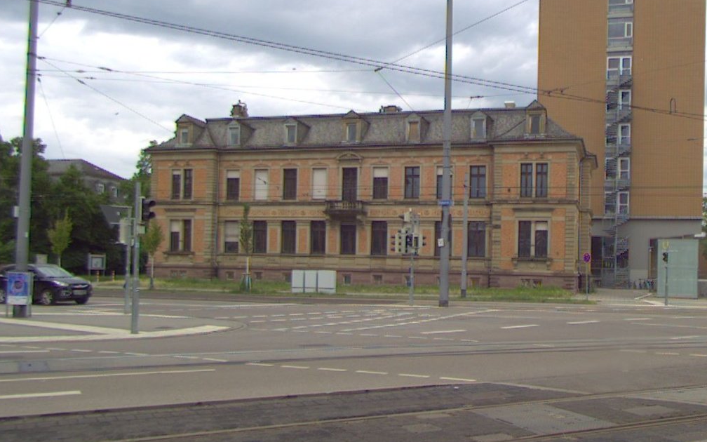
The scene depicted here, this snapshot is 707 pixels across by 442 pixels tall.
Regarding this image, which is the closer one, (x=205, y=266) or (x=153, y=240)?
(x=153, y=240)

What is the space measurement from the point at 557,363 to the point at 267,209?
48460 millimetres

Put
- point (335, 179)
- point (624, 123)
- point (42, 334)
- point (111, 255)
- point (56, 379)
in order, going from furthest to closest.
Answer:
1. point (624, 123)
2. point (111, 255)
3. point (335, 179)
4. point (42, 334)
5. point (56, 379)

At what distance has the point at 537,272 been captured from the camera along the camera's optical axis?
49072mm

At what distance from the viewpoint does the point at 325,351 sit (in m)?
12.3

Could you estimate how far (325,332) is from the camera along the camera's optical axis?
16.2 m

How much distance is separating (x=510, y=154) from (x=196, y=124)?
27.7 metres

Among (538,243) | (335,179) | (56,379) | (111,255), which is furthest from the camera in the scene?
(111,255)

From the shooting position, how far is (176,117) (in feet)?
200

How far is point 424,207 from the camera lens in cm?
5330

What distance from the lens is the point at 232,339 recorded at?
14306 millimetres

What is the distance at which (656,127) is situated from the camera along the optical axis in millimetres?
72426

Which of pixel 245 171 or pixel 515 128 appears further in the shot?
pixel 245 171

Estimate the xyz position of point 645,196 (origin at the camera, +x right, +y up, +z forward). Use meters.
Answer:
(31.80, 2.71, 72.36)

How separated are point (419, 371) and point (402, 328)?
7394 millimetres

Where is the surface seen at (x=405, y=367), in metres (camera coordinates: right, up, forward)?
(0.79, -2.12, 10.26)

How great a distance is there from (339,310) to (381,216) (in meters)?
31.3

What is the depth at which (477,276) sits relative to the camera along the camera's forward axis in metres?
51.5

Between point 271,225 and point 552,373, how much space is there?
1940 inches

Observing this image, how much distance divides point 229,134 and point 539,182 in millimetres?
26440

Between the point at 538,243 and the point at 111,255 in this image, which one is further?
the point at 111,255

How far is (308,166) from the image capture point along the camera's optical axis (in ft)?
187

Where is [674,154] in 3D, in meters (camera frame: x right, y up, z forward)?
(34.61, 6.98, 71.59)
